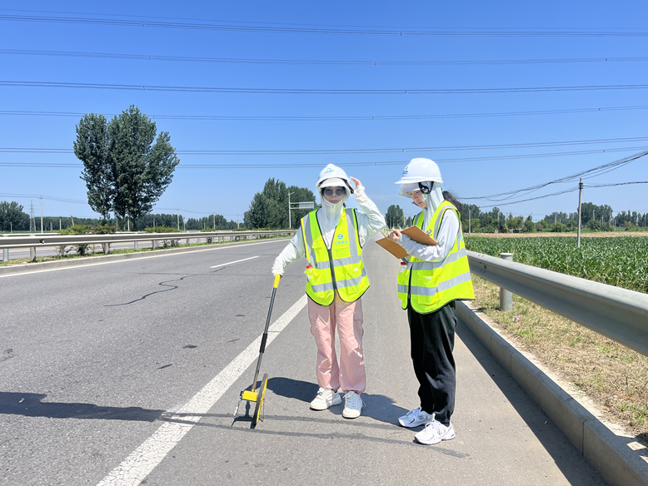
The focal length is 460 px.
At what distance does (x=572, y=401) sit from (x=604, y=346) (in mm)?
1919

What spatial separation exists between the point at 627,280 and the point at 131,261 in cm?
1430

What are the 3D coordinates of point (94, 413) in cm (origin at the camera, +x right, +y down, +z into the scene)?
(-176, 131, 352)

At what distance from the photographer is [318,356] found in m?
3.79

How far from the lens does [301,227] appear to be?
394cm

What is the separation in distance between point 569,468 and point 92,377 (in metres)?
3.98

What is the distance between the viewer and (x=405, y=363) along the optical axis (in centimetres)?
491

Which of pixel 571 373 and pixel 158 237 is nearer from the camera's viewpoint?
pixel 571 373

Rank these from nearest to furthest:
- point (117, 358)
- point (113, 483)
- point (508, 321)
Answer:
1. point (113, 483)
2. point (117, 358)
3. point (508, 321)

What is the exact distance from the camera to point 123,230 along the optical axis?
44140mm

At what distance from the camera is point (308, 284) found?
3763 millimetres

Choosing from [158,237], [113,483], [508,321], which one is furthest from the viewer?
[158,237]

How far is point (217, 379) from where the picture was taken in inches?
169

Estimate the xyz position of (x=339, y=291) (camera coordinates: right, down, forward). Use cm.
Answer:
(12, 39, 365)

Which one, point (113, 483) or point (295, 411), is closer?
point (113, 483)

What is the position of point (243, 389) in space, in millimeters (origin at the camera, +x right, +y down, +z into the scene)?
(-708, 1288, 4033)

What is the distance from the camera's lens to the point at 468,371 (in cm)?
459

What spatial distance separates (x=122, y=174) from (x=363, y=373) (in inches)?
1699

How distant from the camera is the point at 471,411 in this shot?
361cm

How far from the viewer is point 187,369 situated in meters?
4.59

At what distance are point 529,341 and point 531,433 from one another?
1863mm

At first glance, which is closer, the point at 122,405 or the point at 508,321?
the point at 122,405

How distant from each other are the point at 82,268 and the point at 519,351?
12361 millimetres
